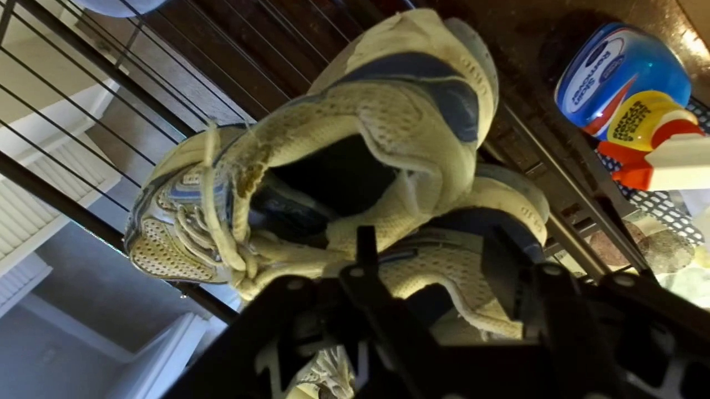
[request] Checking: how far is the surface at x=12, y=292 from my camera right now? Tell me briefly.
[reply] The depth at the surface at x=12, y=292 is 1.723 metres.
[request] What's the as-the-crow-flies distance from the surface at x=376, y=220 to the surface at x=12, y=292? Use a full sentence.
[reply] The real-world distance between the surface at x=376, y=220 and the surface at x=12, y=292 is approximately 2.160 metres.
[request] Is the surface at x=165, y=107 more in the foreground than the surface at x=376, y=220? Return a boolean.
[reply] false
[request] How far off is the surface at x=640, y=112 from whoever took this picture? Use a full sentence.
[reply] The surface at x=640, y=112 has a depth from the camera of 0.365 metres.
